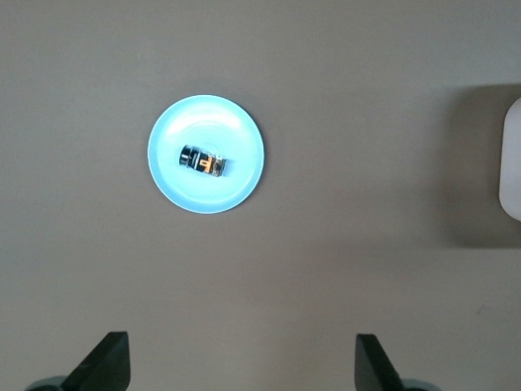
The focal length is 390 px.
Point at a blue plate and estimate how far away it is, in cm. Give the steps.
Location: (211, 124)
Opposite edges: (206, 95), (206, 213)
Size in pixels = 213 - 95 = 118 px
Physical size: about 18.5 cm
Depth = focal length * physical size / size in pixels = 390 * 18.5 / 118 = 61.1 cm
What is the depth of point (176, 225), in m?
0.644
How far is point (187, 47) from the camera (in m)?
0.596
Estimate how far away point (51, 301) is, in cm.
67.7
